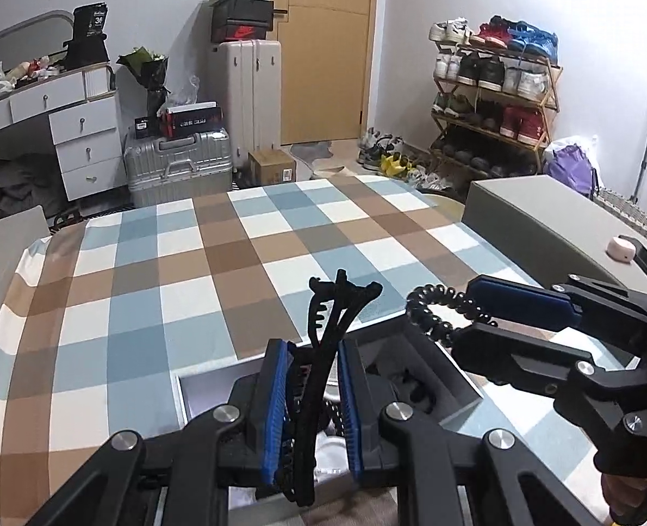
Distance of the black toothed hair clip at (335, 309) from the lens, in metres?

0.128 metres

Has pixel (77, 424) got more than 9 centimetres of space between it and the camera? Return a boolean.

true

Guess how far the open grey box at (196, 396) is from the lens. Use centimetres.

20.7 centimetres

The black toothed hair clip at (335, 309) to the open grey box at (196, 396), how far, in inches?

5.6 inches

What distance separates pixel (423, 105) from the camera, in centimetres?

198.6 centimetres

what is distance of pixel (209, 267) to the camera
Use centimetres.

39.1 centimetres

